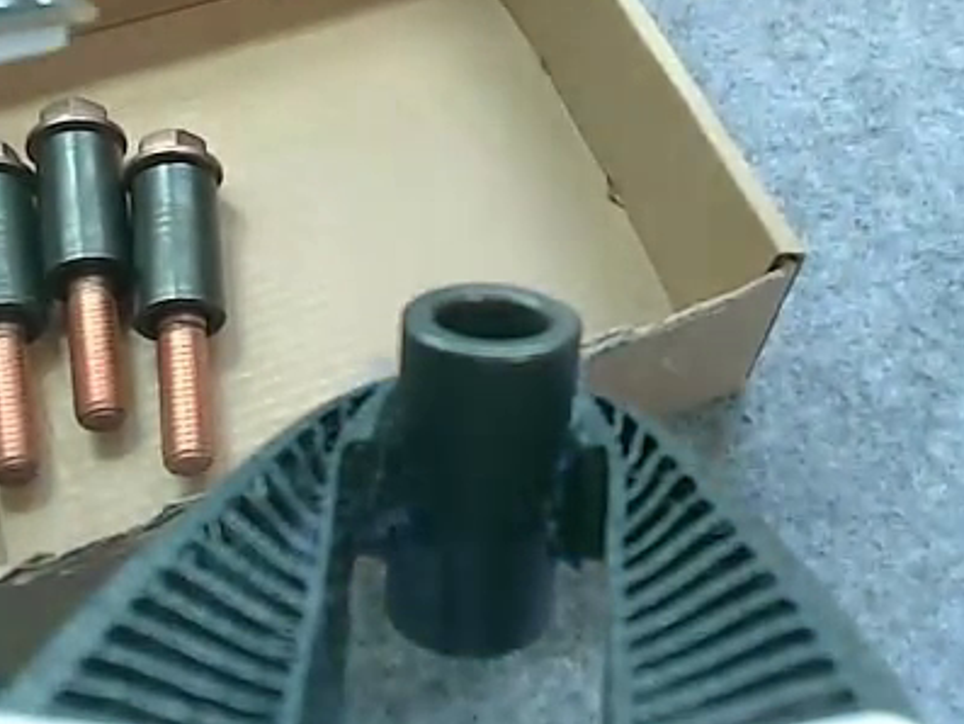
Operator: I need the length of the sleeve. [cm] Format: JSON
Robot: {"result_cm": 4.0}
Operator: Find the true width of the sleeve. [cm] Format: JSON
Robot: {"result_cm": 1.9}
